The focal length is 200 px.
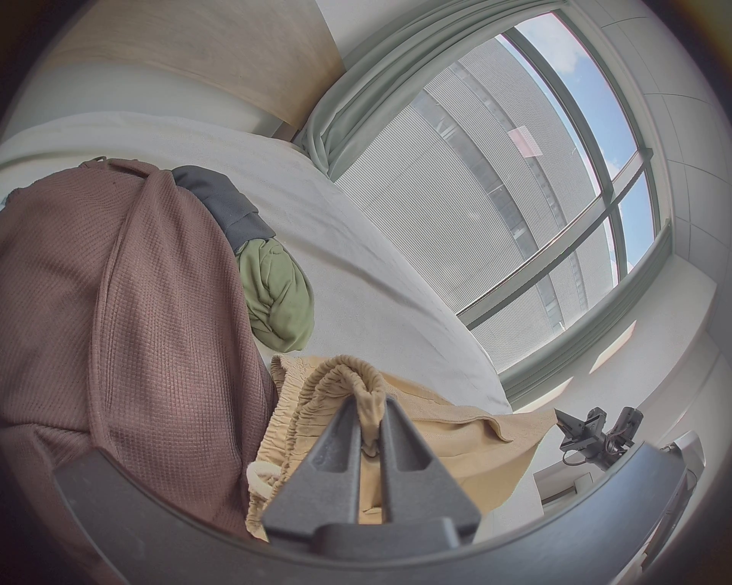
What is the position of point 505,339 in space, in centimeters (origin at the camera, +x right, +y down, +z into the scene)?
(111.0, 37.0, 134.8)

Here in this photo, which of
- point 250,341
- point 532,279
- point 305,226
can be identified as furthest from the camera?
point 532,279

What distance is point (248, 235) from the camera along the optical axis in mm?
183

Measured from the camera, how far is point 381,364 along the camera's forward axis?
302mm

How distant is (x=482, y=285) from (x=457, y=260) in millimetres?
298

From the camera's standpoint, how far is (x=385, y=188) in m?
1.059

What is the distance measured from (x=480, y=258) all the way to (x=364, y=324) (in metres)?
1.197

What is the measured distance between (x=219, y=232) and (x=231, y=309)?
0.242 feet

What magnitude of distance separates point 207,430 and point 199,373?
3.6 cm

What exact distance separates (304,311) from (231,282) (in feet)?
0.261

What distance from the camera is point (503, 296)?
1.222 metres

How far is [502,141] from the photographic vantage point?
32.65 inches

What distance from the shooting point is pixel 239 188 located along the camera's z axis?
0.922 ft

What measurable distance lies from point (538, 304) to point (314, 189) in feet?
5.343

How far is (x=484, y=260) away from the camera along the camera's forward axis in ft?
3.966

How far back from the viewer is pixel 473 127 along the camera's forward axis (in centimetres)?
82.8

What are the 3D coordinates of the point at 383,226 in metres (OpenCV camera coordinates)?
(0.107, -0.402, 1.159)

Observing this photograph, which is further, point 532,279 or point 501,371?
point 501,371

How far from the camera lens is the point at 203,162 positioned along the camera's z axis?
0.790 ft

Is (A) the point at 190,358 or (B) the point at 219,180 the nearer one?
(A) the point at 190,358

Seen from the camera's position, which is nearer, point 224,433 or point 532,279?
point 224,433

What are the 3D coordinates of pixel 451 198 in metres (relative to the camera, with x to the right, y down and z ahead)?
(0.504, -0.555, 1.042)

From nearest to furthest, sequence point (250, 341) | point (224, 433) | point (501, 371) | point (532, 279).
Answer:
point (224, 433), point (250, 341), point (532, 279), point (501, 371)
